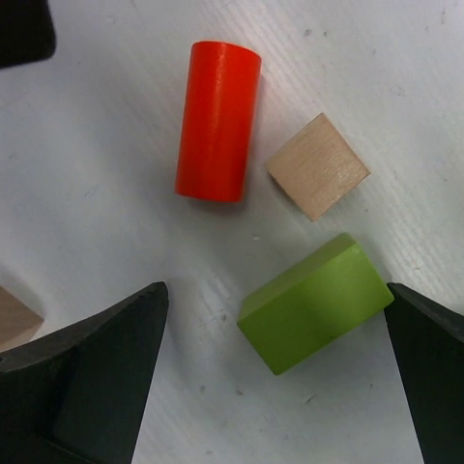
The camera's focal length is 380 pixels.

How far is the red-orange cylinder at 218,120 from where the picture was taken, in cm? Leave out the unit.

12.5

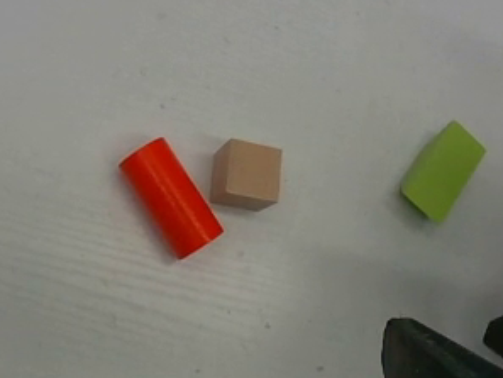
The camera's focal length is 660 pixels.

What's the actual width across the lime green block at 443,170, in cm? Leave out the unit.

2.9

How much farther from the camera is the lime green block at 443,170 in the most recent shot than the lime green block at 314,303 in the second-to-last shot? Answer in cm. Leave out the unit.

20.5

